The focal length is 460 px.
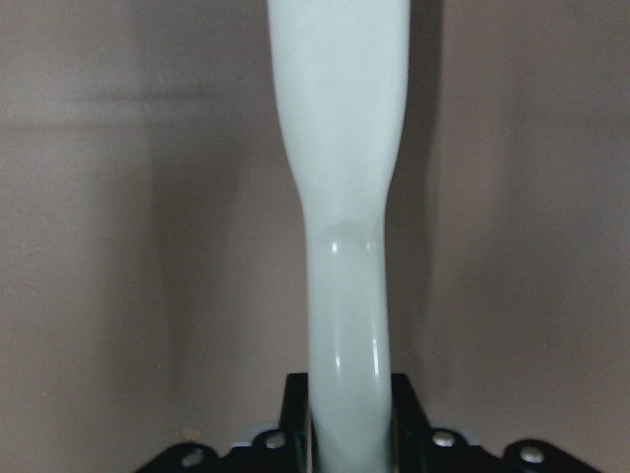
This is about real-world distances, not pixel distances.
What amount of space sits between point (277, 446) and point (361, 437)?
0.084ft

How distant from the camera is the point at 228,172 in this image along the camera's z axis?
189 millimetres

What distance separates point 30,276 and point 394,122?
17.3 centimetres

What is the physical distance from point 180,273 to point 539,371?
0.167 meters

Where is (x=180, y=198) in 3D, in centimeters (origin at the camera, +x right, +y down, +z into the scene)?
(-5.7, -1.7, 19.2)

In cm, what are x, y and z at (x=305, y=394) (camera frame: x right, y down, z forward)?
(-0.4, 4.8, 14.1)

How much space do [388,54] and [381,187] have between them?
0.115ft

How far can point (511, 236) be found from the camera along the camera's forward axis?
0.193 m

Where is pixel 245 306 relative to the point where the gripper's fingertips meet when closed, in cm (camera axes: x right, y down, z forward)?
(-4.4, -2.7, 4.2)

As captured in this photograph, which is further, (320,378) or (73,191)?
(73,191)

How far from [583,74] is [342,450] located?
0.165 m

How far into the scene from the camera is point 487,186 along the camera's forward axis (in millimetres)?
188

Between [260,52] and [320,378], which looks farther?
[260,52]

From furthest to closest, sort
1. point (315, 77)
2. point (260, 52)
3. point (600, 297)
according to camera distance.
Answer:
point (600, 297) > point (260, 52) > point (315, 77)

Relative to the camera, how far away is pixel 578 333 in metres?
0.203

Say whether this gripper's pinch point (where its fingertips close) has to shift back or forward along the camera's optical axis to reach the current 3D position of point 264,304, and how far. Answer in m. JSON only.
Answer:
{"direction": "forward", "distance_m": 0.042}

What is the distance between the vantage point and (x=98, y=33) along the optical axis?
177mm

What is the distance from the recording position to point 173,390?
0.213 m

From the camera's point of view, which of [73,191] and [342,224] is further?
[73,191]

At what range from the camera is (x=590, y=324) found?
0.202 metres

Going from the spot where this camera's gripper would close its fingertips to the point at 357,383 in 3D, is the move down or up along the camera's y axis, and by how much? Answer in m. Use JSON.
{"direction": "up", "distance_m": 0.018}

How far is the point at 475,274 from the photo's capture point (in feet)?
0.647

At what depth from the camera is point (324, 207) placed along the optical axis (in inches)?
4.89

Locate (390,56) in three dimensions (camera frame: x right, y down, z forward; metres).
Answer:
(0.019, -0.048, 0.121)

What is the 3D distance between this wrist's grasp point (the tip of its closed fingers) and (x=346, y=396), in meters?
0.040

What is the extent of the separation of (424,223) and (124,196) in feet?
0.416

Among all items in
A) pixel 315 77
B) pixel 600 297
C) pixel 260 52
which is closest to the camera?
pixel 315 77
